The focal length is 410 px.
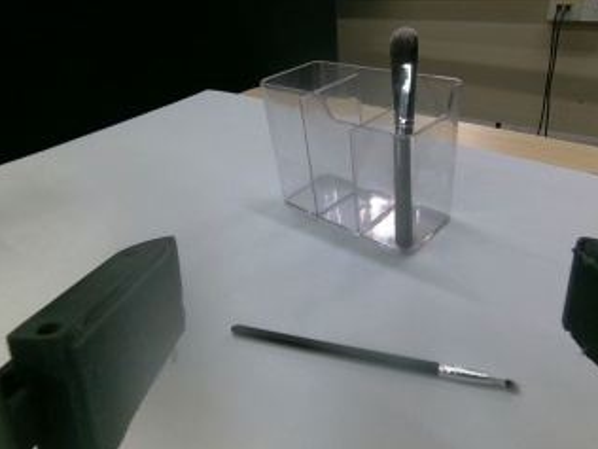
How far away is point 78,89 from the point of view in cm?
85.2

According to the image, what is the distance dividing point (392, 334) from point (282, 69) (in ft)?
3.731

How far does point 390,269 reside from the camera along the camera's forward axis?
0.851ft

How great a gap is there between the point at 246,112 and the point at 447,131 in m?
0.353

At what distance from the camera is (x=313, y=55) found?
1.297 meters

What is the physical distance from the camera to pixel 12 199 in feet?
1.404

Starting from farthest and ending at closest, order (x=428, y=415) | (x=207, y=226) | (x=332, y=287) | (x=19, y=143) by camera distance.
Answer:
1. (x=19, y=143)
2. (x=207, y=226)
3. (x=332, y=287)
4. (x=428, y=415)

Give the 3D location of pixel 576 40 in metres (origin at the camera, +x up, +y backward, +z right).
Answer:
(0.533, -1.113, 0.802)

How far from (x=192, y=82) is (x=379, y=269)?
90.2cm

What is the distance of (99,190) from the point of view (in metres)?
0.417

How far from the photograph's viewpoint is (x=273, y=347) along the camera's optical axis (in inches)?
8.85

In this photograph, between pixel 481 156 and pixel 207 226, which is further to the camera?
pixel 481 156

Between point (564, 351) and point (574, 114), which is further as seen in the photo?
point (574, 114)

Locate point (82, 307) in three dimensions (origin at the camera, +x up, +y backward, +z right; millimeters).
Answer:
(-13, -65, -33)

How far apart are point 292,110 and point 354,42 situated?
151.0 centimetres

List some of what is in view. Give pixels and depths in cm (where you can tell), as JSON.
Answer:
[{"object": "thin black brush", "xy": [371, 357], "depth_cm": 20.5}, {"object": "clear plastic organiser", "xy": [362, 154]}, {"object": "thick dark makeup brush", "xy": [404, 131]}]

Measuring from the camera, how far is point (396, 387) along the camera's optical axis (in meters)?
0.192

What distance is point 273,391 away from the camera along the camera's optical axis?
20.2 centimetres
